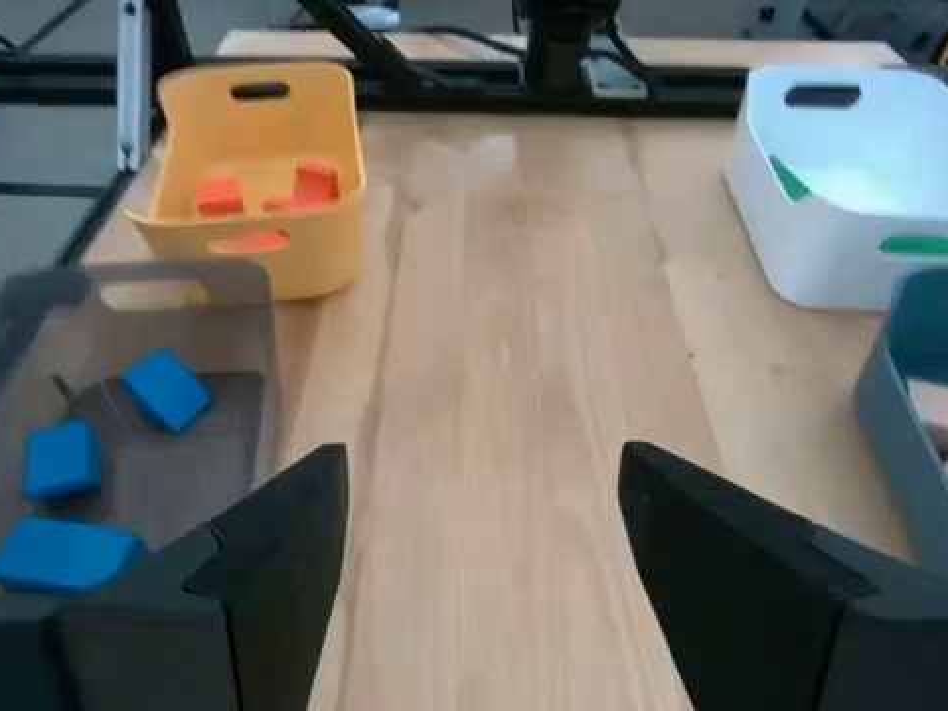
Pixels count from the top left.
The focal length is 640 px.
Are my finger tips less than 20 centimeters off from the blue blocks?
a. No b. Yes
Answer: a
